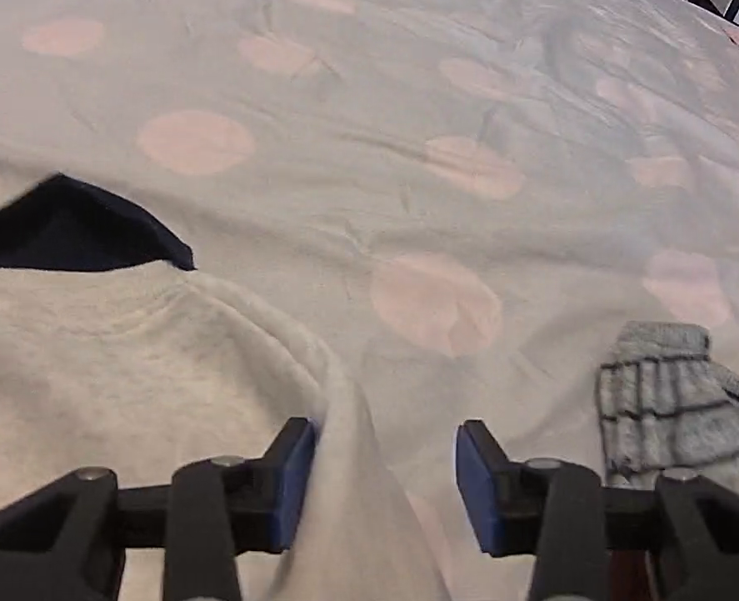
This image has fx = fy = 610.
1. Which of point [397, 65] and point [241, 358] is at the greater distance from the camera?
Point [397, 65].
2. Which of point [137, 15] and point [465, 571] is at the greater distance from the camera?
Point [137, 15].
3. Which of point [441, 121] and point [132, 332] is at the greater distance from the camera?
Point [441, 121].
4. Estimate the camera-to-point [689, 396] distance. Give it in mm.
248 millimeters.
